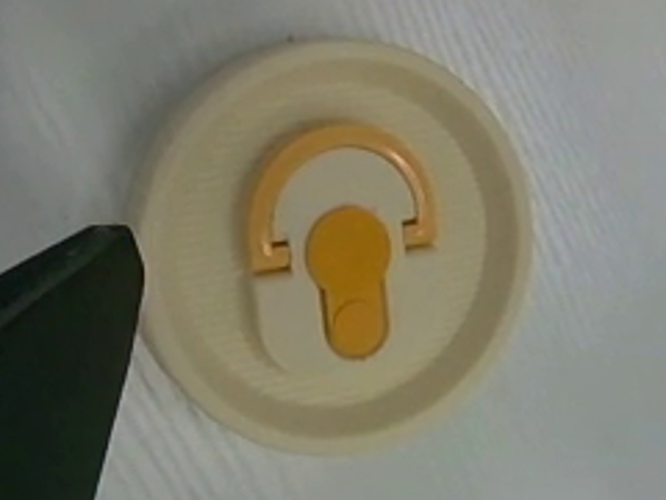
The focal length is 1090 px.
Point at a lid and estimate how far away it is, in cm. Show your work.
Pixel: (337, 201)
Edge pixels: (333, 43), (333, 451)
Span in pixels = 451 − 43 = 408 px
True span ≈ 11.3 cm
Depth = focal length × true span / span in pixels = 1090 × 11.3 / 408 = 30.2 cm
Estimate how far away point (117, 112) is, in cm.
28.9
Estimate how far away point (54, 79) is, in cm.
28.2
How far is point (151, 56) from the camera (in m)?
0.292
